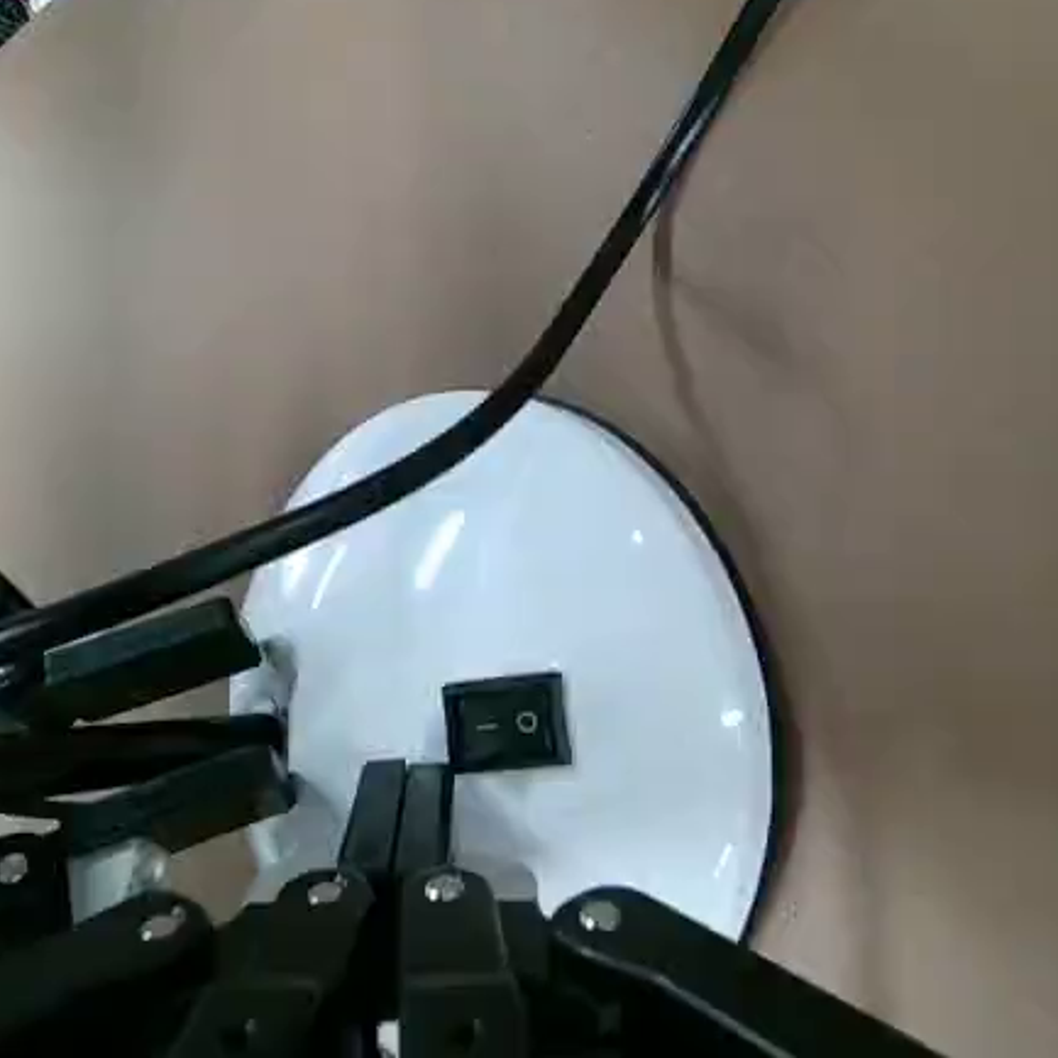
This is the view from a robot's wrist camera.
Q1. How far from the camera would you say the switch at column 509, row 724 is? No need to be exact.
A1. 18 cm

